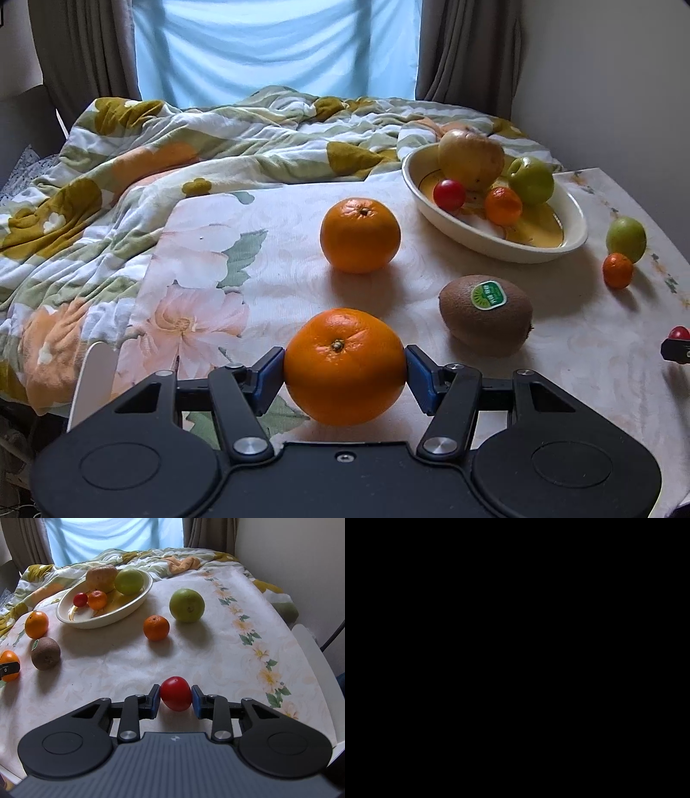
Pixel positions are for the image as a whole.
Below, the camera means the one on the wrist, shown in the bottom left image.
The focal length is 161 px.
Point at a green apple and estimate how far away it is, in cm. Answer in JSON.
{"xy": [187, 605], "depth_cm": 21.8}
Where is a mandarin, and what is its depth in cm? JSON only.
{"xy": [156, 627], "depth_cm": 20.7}
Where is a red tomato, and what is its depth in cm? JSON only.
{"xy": [176, 696], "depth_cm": 12.7}
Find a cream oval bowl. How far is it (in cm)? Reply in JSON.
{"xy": [134, 608], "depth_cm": 24.7}
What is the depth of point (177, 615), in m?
0.230
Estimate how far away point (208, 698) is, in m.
0.104
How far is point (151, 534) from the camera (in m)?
1.183
